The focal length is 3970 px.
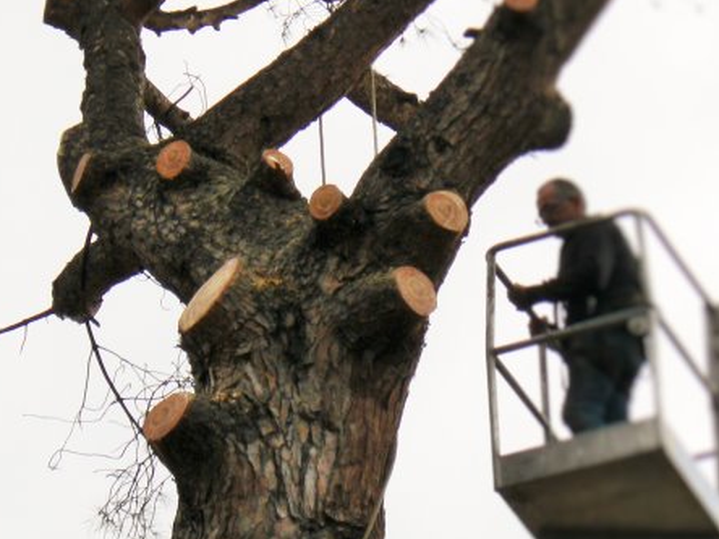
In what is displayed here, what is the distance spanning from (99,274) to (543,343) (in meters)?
6.06

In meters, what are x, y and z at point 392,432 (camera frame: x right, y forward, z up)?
(0.12, 14.36, -0.59)

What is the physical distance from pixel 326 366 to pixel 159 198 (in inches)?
89.0

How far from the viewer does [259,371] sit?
1418cm

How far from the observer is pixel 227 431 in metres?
13.8

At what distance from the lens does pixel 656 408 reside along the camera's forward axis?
458 inches

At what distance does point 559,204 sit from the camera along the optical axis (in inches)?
526

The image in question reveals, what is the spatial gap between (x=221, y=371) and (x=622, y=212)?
92.8 inches

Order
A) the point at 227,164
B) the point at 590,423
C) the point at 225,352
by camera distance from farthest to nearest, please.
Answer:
the point at 227,164 → the point at 225,352 → the point at 590,423

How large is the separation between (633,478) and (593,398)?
2.02ft

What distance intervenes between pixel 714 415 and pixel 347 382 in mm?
2280

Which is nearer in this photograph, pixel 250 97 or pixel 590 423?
pixel 590 423

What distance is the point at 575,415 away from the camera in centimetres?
1235

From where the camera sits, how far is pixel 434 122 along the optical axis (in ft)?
47.8

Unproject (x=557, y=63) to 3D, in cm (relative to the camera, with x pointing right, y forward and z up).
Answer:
(67, 1332, 69)

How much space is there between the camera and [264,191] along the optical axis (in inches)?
629

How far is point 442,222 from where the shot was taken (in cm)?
1432

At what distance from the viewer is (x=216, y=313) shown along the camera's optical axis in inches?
568

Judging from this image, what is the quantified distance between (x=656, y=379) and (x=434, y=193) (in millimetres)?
2826

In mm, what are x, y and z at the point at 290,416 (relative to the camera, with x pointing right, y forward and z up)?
(-240, 13862, -515)

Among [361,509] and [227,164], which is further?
[227,164]

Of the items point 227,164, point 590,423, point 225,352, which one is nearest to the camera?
point 590,423

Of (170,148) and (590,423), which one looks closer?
(590,423)
